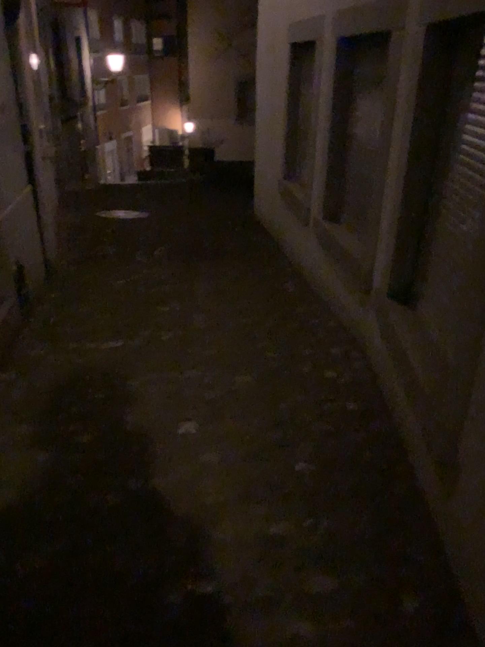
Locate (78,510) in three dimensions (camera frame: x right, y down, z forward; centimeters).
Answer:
(-58, 69, 186)

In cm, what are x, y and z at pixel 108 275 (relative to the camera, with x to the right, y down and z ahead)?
(-113, -35, 449)

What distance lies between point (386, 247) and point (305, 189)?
6.57 feet

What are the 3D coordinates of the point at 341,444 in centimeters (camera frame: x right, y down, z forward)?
(42, 54, 224)

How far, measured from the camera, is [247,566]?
1.64 metres

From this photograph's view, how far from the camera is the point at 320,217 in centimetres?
388

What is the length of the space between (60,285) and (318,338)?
2135mm

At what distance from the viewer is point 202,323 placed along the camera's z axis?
11.6ft

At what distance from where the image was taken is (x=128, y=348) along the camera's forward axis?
3146 mm

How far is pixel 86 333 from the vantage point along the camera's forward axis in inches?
131

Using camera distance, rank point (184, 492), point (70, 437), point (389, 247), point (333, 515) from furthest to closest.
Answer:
point (389, 247) → point (70, 437) → point (184, 492) → point (333, 515)

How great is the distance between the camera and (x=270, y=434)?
7.58 feet

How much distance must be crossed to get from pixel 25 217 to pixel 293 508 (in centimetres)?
271

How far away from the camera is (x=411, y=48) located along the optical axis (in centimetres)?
218

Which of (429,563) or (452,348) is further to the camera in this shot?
(452,348)

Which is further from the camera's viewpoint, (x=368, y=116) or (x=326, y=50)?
(x=326, y=50)

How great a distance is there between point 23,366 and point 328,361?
170 cm

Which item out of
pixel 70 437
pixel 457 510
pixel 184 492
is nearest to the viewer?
pixel 457 510

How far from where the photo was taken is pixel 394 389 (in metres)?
2.32

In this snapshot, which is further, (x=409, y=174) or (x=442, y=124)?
(x=409, y=174)

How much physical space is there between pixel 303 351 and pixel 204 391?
2.42ft

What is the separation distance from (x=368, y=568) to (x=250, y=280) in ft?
9.95

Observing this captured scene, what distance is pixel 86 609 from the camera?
1495 mm
